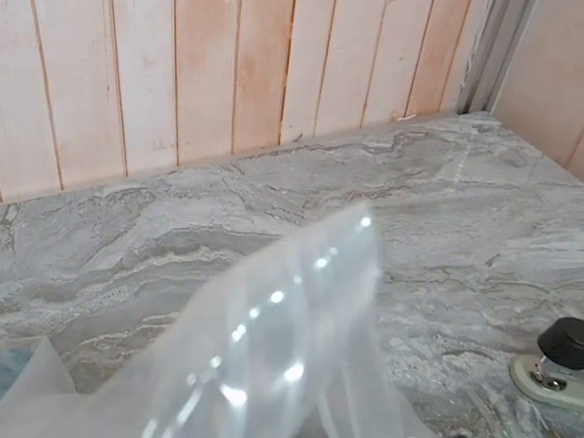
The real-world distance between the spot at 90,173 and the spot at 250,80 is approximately 20.2 cm.
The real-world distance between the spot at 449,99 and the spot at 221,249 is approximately 40.8 cm.
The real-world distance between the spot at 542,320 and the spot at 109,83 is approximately 43.7 cm.
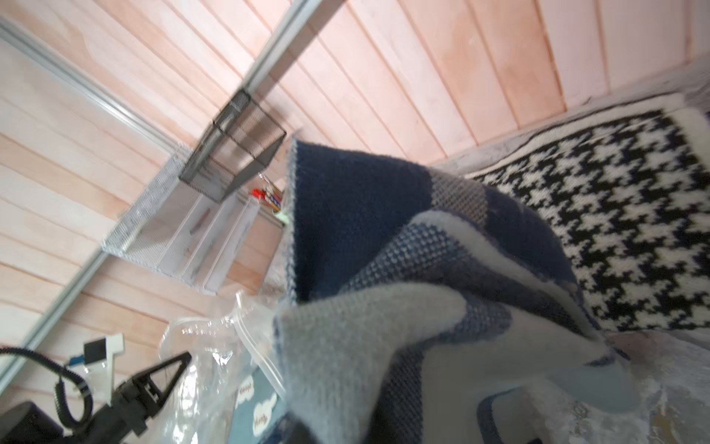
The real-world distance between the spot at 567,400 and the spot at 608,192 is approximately 18.9 cm.
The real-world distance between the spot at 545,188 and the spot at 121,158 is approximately 98.5 cm.
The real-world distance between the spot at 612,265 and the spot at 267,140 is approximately 70.5 cm.
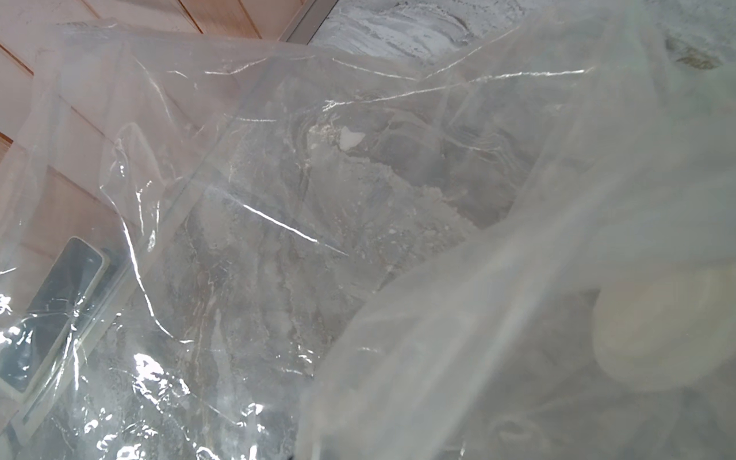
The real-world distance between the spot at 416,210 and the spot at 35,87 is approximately 31.0 cm.
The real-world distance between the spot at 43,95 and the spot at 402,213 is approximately 30.1 cm.
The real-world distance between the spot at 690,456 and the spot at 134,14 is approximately 43.0 cm.
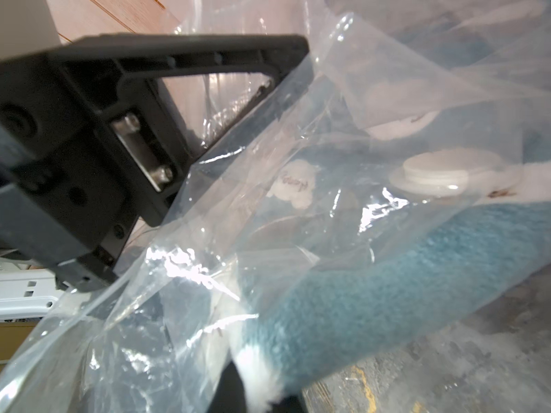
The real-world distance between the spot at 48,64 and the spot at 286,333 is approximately 10.8 cm.
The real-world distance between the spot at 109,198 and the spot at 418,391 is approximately 23.1 cm.
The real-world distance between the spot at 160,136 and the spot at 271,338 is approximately 7.8 cm.
